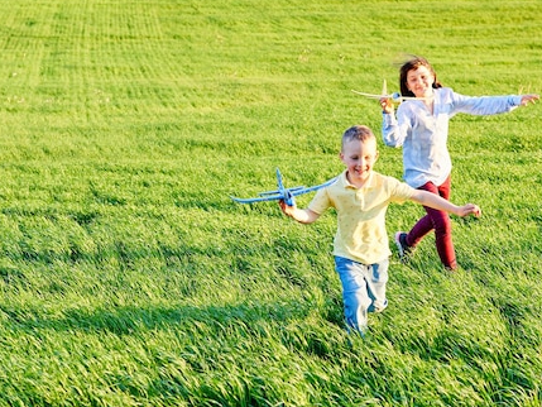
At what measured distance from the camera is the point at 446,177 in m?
6.35

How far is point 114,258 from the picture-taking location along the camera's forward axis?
21.0ft

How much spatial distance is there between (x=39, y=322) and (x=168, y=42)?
730 inches

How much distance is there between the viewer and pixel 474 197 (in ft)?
26.5

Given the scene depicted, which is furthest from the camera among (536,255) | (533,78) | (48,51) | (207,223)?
(48,51)

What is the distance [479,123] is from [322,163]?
12.8 ft

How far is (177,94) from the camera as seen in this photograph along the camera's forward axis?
16094 millimetres

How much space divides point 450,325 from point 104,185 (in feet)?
17.9

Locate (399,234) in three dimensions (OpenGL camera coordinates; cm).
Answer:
(115, -27, -651)

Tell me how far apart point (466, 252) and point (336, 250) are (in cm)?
176

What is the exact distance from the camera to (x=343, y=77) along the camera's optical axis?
17.8 meters

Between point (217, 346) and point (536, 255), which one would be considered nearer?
point (217, 346)

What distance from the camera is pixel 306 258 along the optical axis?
622 centimetres

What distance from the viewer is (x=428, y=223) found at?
620 centimetres

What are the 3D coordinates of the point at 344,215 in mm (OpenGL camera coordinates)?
(499, -82, -4996)

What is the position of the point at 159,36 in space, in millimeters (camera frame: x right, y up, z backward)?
(-3538, 5329, -23318)

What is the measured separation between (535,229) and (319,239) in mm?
2038

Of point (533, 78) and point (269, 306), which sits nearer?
point (269, 306)

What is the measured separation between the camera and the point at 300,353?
4.46 metres

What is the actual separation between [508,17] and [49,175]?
1919 cm

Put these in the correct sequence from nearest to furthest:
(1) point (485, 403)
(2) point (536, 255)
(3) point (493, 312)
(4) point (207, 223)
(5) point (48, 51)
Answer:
1. (1) point (485, 403)
2. (3) point (493, 312)
3. (2) point (536, 255)
4. (4) point (207, 223)
5. (5) point (48, 51)

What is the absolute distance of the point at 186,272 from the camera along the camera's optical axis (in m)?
5.99

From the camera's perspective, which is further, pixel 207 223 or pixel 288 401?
pixel 207 223
